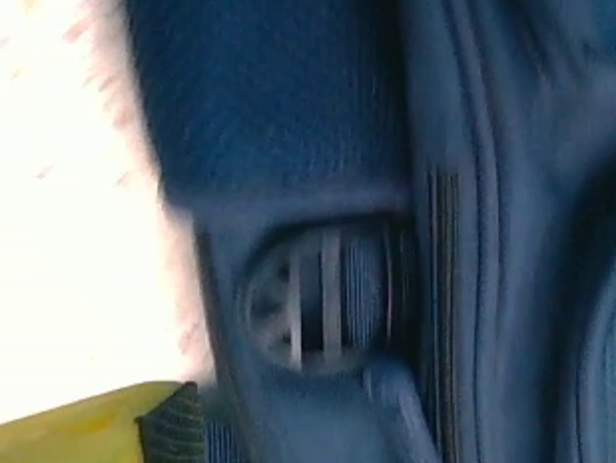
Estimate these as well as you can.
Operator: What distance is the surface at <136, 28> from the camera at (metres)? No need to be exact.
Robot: 0.16 m.
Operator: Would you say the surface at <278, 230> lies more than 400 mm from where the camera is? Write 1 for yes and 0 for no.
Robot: 0
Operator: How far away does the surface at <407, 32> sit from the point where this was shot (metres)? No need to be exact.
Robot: 0.17 m.
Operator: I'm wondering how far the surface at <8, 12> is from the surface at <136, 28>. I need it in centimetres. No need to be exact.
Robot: 3 cm.
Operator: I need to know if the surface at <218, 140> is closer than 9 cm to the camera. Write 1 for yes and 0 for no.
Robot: 0
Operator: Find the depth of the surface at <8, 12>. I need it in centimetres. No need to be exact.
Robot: 17 cm.
